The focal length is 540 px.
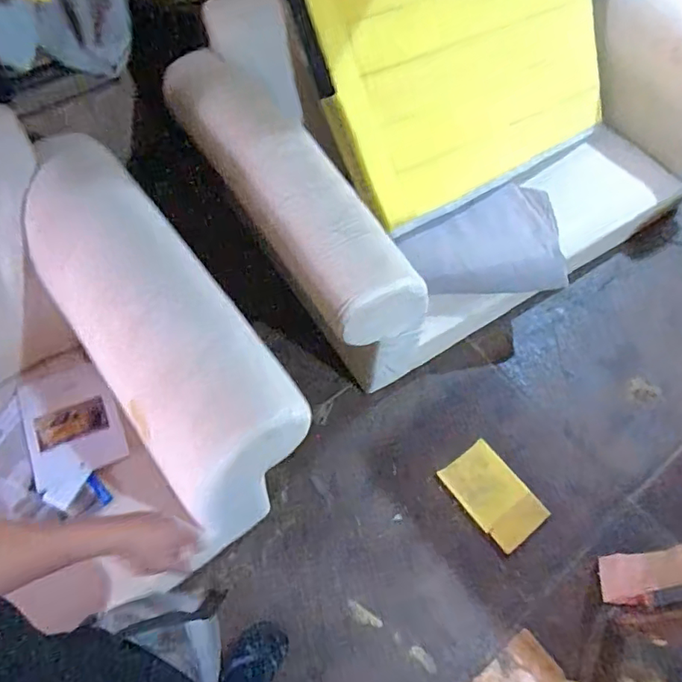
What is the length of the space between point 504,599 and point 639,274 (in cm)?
119.1

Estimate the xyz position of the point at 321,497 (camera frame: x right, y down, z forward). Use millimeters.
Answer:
(-53, 435, 1494)

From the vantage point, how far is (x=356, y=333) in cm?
119.2

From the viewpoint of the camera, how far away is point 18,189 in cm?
116.5

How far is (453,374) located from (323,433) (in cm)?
42.3

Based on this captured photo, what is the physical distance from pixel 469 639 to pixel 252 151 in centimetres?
129.7

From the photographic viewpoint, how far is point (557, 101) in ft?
5.636

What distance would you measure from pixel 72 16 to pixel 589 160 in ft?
5.097

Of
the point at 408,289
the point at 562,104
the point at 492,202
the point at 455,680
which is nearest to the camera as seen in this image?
the point at 408,289

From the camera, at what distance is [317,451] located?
5.043 feet

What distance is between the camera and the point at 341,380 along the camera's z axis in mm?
1447

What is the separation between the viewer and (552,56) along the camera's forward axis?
1.643m

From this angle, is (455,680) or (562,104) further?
(562,104)

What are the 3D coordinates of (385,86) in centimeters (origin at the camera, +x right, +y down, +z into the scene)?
(12.2, -68.9, 144.3)

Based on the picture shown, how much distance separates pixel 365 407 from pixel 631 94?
54.40 inches

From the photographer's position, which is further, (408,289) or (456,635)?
(456,635)

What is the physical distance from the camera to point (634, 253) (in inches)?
73.28

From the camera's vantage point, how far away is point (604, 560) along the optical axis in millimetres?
1308

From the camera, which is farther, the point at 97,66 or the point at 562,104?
the point at 562,104

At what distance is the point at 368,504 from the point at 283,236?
771mm

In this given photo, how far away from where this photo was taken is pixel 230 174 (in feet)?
4.361

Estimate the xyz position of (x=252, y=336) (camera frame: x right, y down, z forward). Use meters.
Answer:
(-0.195, -0.010, 1.198)

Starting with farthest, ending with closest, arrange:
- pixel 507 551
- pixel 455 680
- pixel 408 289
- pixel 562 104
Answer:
pixel 562 104
pixel 507 551
pixel 455 680
pixel 408 289
